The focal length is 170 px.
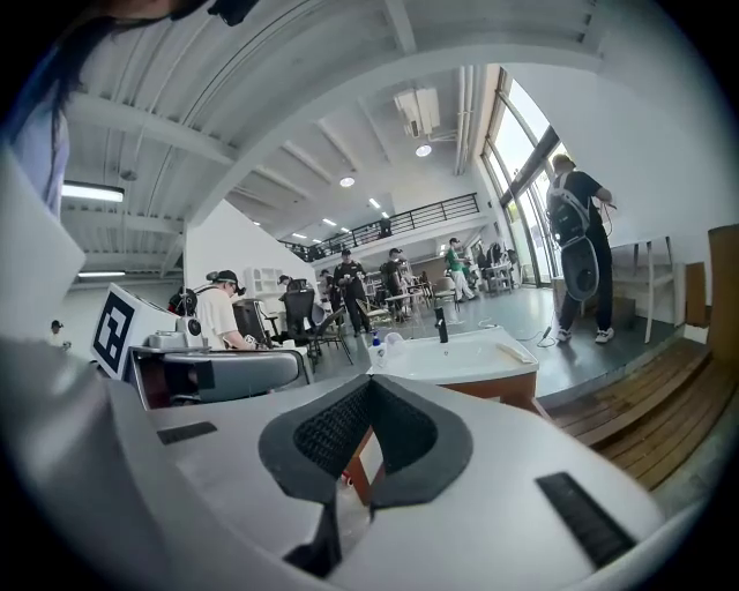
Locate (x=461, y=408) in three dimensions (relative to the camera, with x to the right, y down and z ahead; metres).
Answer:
(0.037, 0.049, 0.060)

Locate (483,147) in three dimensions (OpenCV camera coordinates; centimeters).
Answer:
(321.2, -414.0, 368.3)

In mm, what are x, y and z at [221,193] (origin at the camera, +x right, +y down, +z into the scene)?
(-1826, -1181, 1568)

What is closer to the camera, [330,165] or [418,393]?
[418,393]

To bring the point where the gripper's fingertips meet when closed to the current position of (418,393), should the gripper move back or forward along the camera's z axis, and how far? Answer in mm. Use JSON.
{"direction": "back", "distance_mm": 27}

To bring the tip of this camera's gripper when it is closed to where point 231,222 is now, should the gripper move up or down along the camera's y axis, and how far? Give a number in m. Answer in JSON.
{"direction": "up", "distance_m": 1.589}

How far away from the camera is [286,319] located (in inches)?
82.55

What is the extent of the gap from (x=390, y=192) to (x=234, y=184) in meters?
5.658

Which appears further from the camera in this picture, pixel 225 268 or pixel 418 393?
pixel 225 268

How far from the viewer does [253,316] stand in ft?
7.849

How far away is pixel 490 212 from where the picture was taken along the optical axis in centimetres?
454.7

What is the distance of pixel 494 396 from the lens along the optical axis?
442 mm

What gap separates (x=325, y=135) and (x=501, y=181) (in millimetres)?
4839

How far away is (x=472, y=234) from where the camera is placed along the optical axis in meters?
5.348

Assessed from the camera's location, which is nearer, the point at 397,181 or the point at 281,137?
the point at 281,137

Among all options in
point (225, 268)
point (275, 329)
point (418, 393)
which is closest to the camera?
point (418, 393)

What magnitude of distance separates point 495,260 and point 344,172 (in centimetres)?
529.2

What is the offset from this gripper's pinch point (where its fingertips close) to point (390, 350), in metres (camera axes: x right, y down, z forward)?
(0.100, 0.237, 0.714)

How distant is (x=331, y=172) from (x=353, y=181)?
84.9cm

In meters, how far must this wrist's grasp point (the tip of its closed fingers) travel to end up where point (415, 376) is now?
0.527

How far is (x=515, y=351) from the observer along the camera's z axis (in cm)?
50.6

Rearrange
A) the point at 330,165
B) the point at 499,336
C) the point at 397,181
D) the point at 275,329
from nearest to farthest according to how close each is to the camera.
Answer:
the point at 499,336
the point at 275,329
the point at 330,165
the point at 397,181

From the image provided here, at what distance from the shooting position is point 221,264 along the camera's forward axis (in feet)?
9.091

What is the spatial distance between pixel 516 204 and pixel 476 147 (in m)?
2.183

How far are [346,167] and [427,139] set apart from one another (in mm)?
2633

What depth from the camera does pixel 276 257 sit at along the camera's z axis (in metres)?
4.514

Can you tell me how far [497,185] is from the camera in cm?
392.5
